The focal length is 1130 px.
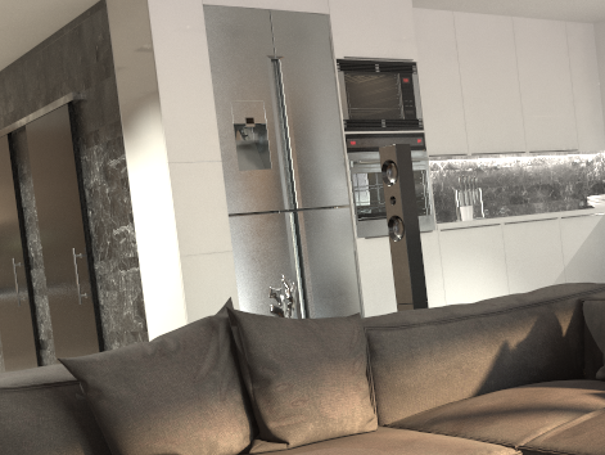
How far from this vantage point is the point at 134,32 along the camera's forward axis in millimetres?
6651

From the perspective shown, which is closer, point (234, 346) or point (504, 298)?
point (234, 346)

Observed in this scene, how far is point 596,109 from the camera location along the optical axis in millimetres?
8972

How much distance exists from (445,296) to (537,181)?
1.93 meters

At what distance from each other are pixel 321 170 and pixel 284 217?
412 millimetres

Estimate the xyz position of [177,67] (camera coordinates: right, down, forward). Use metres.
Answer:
(-0.66, -0.87, 6.50)

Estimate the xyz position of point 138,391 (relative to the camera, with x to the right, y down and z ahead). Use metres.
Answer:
(-0.39, 0.40, 2.88)

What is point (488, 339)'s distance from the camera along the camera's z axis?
11.5 ft

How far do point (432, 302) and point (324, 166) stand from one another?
46.8 inches

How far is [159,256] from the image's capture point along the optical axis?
6659 millimetres

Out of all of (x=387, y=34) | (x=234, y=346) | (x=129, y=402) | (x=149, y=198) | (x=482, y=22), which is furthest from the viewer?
(x=482, y=22)

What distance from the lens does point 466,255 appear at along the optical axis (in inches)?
301

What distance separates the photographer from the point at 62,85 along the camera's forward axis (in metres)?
7.90

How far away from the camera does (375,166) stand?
725cm

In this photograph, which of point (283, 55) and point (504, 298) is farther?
point (283, 55)

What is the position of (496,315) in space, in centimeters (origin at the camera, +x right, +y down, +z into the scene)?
(62, 28, 360)

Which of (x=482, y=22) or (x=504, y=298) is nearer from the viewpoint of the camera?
(x=504, y=298)

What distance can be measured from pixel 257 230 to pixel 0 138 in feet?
10.8

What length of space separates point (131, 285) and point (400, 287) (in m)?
3.25

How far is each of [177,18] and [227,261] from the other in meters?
1.36

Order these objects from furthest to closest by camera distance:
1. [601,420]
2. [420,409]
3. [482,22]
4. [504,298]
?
[482,22] → [504,298] → [420,409] → [601,420]

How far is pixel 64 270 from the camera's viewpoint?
8149mm

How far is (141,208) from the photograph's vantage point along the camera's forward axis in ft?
22.4
